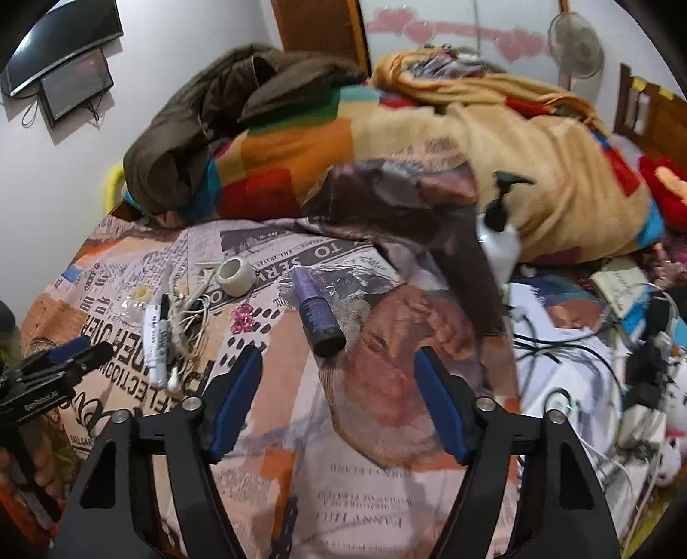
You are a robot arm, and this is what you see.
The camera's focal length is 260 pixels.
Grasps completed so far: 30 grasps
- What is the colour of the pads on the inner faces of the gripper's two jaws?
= The pads on the gripper's jaws are blue.
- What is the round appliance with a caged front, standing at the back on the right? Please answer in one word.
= Fan
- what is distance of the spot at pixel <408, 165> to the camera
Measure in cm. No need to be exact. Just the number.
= 29
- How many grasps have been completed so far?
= So far, 30 grasps have been completed.
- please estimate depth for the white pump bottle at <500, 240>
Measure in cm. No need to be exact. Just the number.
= 21
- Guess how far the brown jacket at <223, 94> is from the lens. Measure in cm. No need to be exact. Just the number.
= 37
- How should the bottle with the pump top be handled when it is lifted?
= It should be gripped around its body and kept upright, without pressing the pump.
